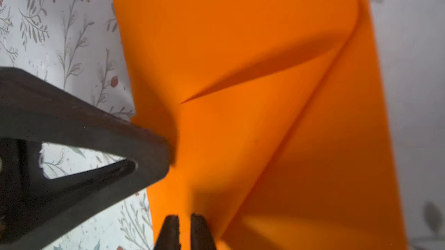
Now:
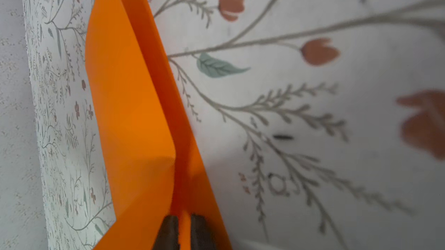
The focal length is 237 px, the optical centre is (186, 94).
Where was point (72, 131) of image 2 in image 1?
[39, 21]
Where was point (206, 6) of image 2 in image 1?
out of view
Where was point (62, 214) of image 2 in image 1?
out of view
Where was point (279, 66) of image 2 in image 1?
out of view
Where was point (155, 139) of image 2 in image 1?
[257, 26]
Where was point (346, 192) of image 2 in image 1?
out of view
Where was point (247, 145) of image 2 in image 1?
out of view
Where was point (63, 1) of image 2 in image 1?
out of view
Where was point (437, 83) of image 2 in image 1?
out of view
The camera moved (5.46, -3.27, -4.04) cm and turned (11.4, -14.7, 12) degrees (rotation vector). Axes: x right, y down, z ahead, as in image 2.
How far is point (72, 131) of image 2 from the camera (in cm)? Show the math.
Same point in image 1: (39, 21)
Lens distortion: small
With the camera's turn undone = (39, 21) rotated by (-11.4, 14.7, -12) degrees = (110, 97)
Parallax in x = 110 - 72 = 38 px
Pixels from centre = 110 - 186 = -76 px
Depth = (focal length * move right - pixels from centre * move ahead) / parallax = (237 * 5.46 - (-76) * (-4.04)) / 38 = (1294.02 - 307.04) / 38 = 986.98 / 38 = 26.0 cm
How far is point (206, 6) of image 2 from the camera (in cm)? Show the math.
Same point in image 1: out of view, so can't triangulate
Depth by eye: about 8.4 cm
